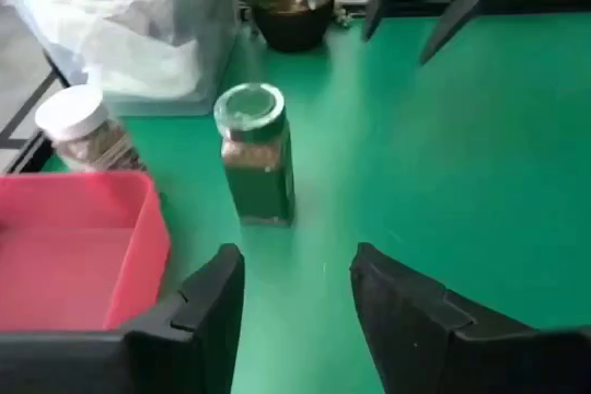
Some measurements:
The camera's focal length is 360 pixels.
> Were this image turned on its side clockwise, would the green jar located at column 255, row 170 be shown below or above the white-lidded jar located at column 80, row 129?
Below.
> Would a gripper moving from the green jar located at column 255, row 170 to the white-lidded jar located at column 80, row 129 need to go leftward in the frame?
Yes.
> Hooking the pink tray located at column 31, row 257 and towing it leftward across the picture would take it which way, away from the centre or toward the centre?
Away from the centre.
